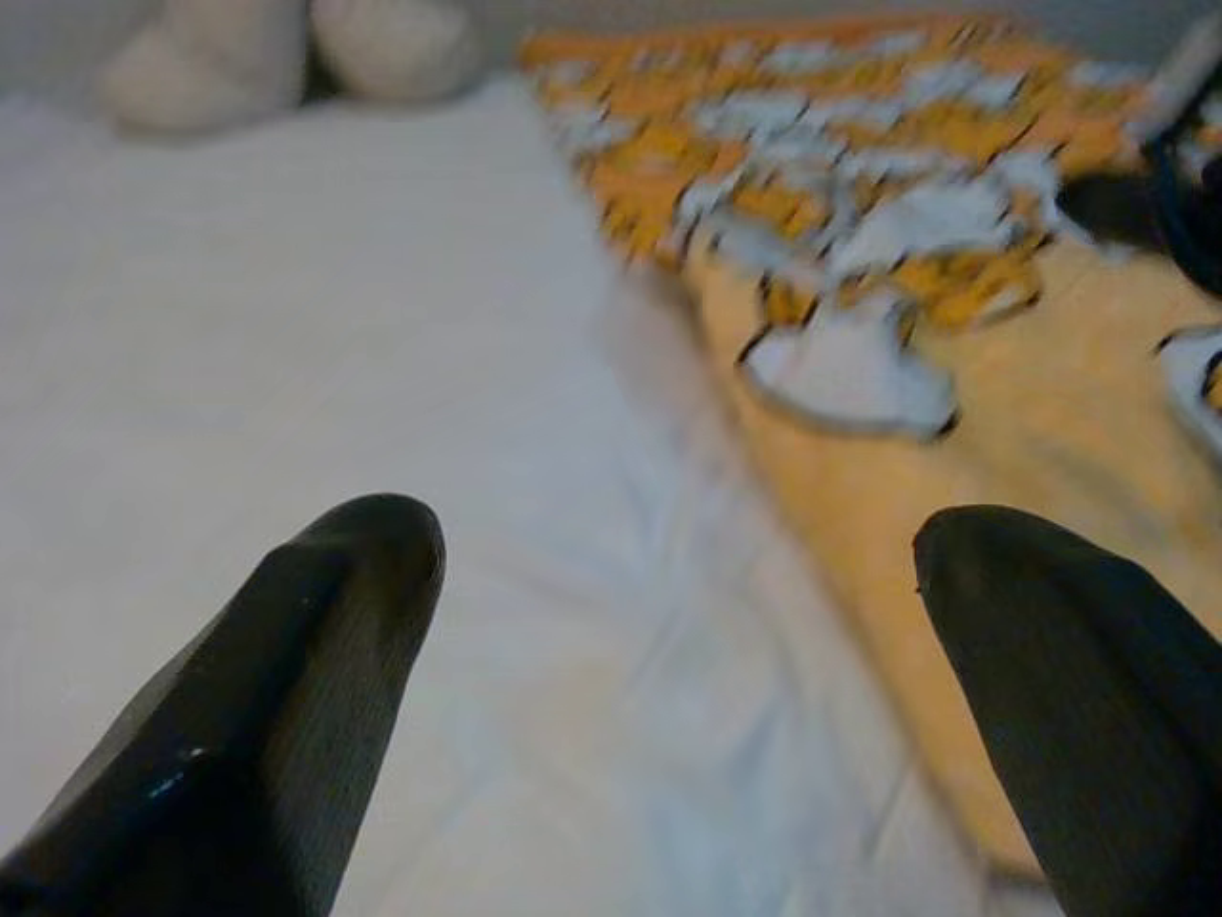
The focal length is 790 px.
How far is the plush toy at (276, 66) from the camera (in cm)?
94.5
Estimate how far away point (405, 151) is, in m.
0.88
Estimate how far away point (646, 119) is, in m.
0.91
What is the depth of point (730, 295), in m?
0.48
